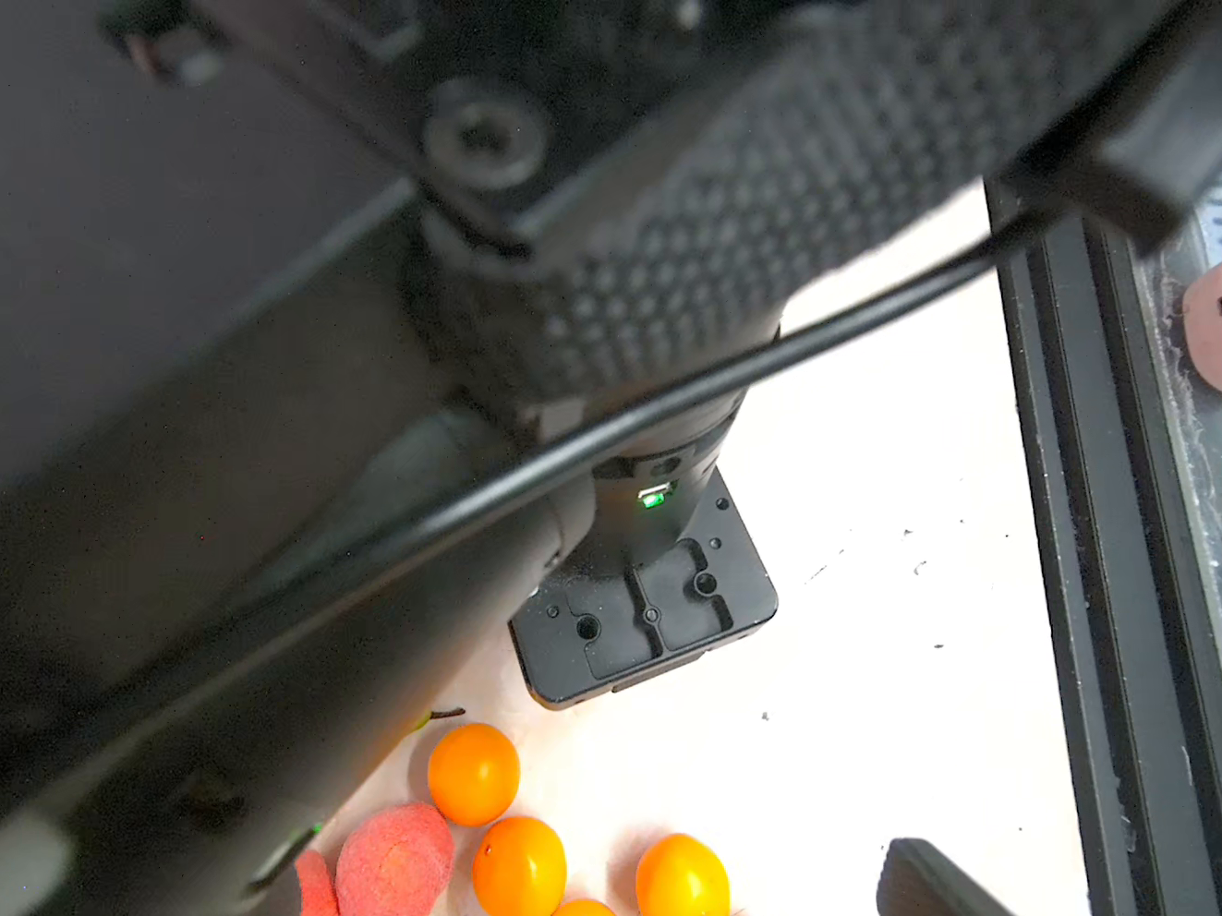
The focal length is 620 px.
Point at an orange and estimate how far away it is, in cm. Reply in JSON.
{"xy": [520, 860], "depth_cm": 21.0}
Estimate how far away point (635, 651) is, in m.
0.15
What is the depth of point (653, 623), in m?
0.15
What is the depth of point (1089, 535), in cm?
26.6
